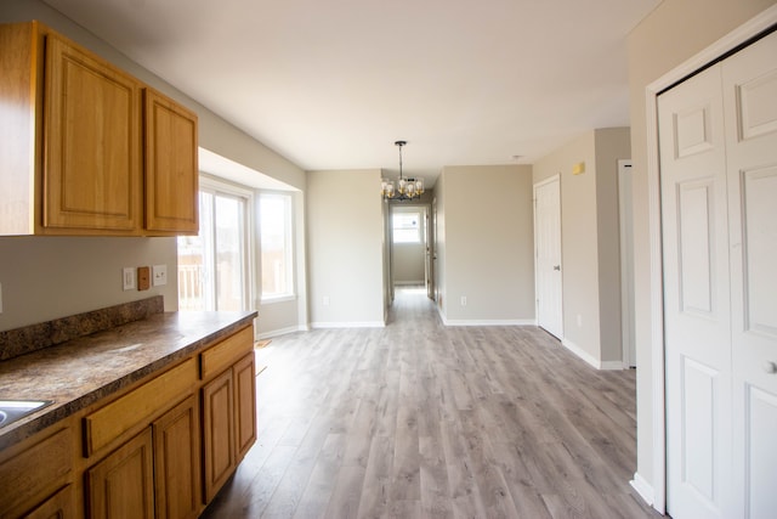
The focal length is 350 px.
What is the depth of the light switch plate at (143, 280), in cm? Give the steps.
Edge pixels: (143, 266), (144, 290)
Actual size ≈ 14.7 cm
Size in pixels = sqrt((144 - 143)^2 + (290 - 266)^2) = 24 px
Distance from the camera = focal length * actual size / size in pixels = 350 * 14.7 / 24 = 214.4 cm
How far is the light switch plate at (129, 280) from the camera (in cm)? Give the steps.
Edge pixels: (128, 267), (129, 290)
Actual size ≈ 13.2 cm
Size in pixels = sqrt((129 - 128)^2 + (290 - 267)^2) = 23 px
Distance from the camera = focal length * actual size / size in pixels = 350 * 13.2 / 23 = 200.9 cm
